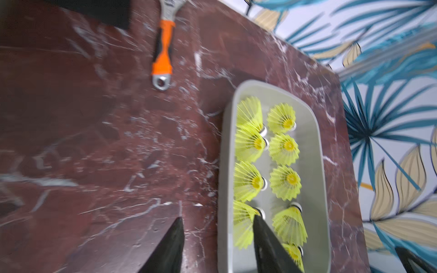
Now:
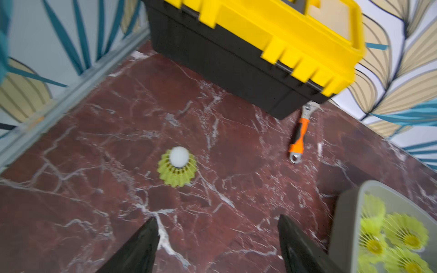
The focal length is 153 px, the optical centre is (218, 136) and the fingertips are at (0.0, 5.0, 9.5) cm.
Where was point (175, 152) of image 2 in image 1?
out of view
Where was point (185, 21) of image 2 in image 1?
out of view
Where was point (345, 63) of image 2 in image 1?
out of view
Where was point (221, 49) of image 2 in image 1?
out of view
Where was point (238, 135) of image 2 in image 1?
[44, 72]
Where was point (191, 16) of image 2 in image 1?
out of view
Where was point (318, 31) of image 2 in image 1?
out of view
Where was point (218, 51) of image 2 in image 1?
out of view
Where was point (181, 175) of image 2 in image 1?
out of view
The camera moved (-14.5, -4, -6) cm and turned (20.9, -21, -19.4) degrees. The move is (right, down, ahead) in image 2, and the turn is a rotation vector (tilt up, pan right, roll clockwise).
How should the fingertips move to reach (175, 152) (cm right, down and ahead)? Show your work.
Same point in image 1: out of view, so can't triangulate
Depth ≈ 20.0 cm
Right of the camera = (x − centre x) × depth ÷ focal length = (175 − 218) × 20.0 ÷ 153 = -5.6 cm
Down from the camera = (y − centre y) × depth ÷ focal length = (152 − 136) × 20.0 ÷ 153 = 2.1 cm
From the fingertips = (right, down, depth) − fingertips = (-5.6, 2.1, 20.0) − (0.0, 5.0, 9.5) = (-5.6, -2.9, 10.5) cm
If I closed now, would that point be between the fingertips? no
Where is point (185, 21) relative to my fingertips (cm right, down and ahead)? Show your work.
Same point in image 1: out of view, so can't triangulate
Depth ≈ 23.5 cm
Right of the camera ≈ -5.0 cm
Down from the camera ≈ -16.4 cm
From the fingertips = (right, down, depth) − fingertips = (-5.0, -16.4, 23.5) − (0.0, 5.0, 9.5) = (-5.0, -21.4, 14.0) cm
If I closed now, would that point be between the fingertips? no
